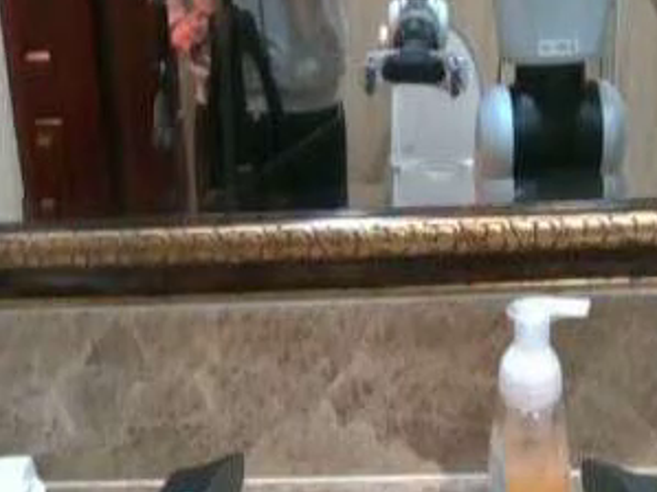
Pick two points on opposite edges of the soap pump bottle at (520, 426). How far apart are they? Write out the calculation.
Real span ≈ 4.0 cm
Endpoints: (494, 425), (566, 429)
Span in pixels = √((566 - 494)² + (429 - 425)²) = 72 px
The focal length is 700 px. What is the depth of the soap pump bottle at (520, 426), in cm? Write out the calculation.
Distance = focal length · real span / span in pixels = 700 · 4.0 / 72 = 38.9 cm
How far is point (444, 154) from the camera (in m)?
1.899
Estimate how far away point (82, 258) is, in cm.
48.0
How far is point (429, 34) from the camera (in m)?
0.827
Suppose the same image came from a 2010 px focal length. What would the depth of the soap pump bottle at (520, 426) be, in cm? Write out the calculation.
Distance = focal length · real span / span in pixels = 2010 · 4.0 / 72 = 111.7 cm
